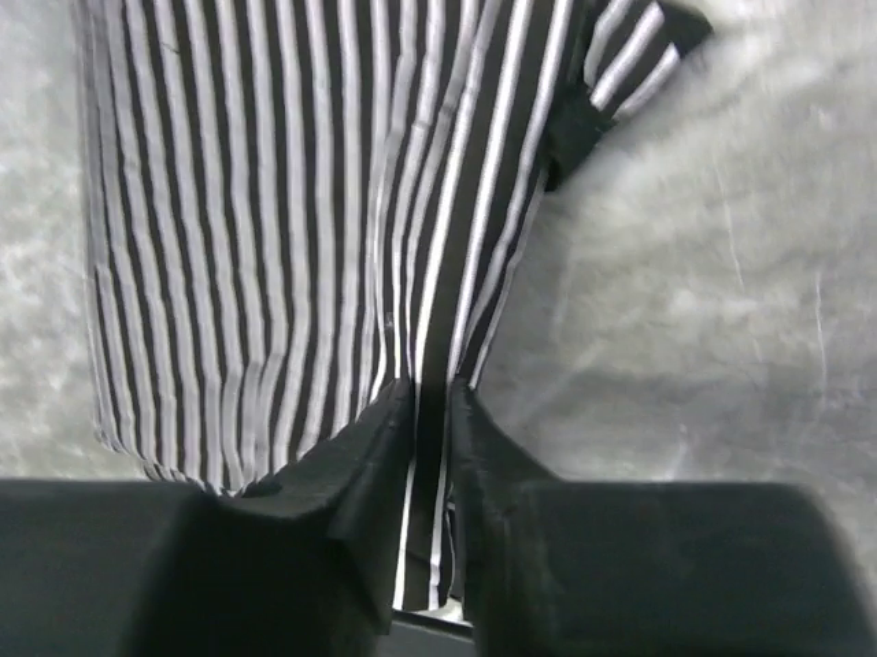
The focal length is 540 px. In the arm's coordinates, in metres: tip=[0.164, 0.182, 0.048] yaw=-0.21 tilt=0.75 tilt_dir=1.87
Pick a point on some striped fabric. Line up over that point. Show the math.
Striped fabric: pixel (315, 171)
Where the gripper would land: (440, 385)
Gap right in the image ≈ -0.061 m
Gap up in the image ≈ 0.062 m
Image right, in the arm's axes = (cos(yaw), sin(yaw)) = (cos(-0.21), sin(-0.21)) = (0.978, -0.208)
Image up, in the arm's axes = (-sin(yaw), cos(yaw)) = (0.208, 0.978)
Move = gap right × image right + gap up × image up = -0.061 × (0.978, -0.208) + 0.062 × (0.208, 0.978) = (-0.047, 0.073) m
Goal = tip + move = (0.164, 0.182) + (-0.047, 0.073) = (0.117, 0.255) m
Length of the move = √((-0.047)² + 0.073²) = 0.087 m
Already lined up (within 0.02 m)? 0.087 ≥ 0.02, so no
